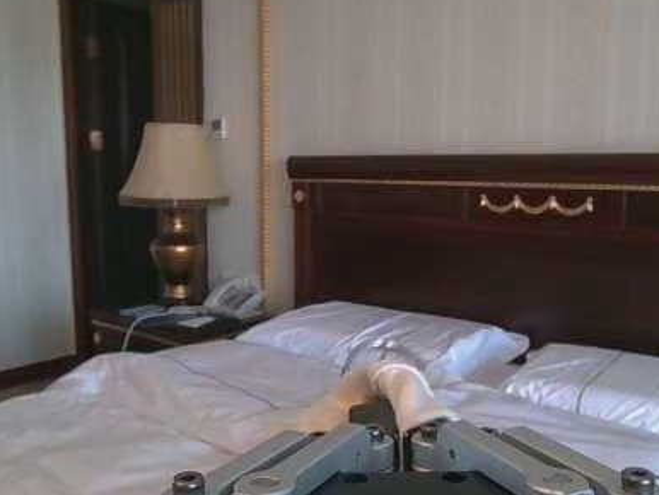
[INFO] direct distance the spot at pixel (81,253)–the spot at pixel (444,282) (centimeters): 234.4
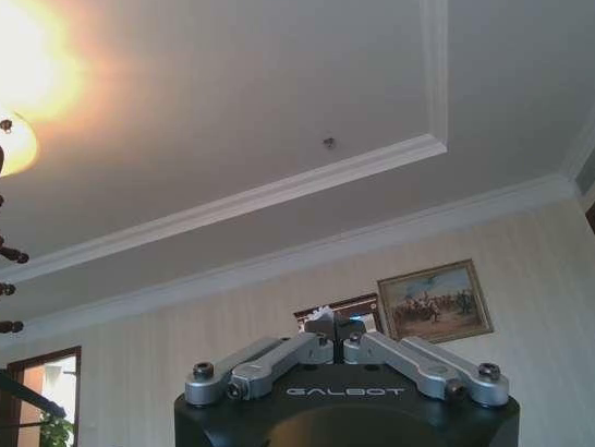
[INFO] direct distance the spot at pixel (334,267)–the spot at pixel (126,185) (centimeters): 190.5
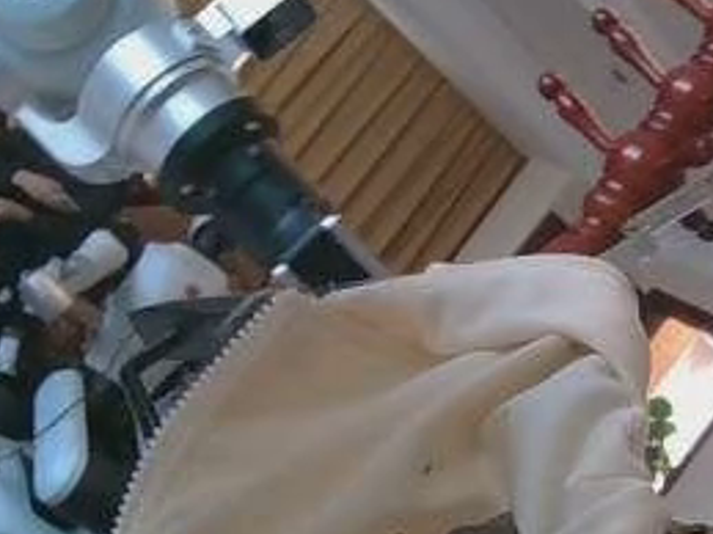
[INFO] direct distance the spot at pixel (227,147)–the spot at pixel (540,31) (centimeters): 439.3
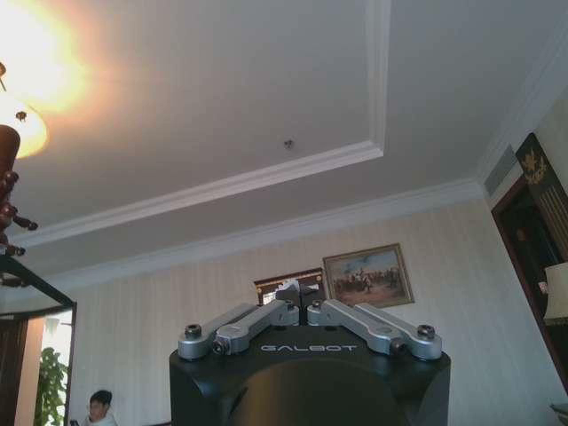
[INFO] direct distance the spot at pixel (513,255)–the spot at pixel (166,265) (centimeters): 369.6
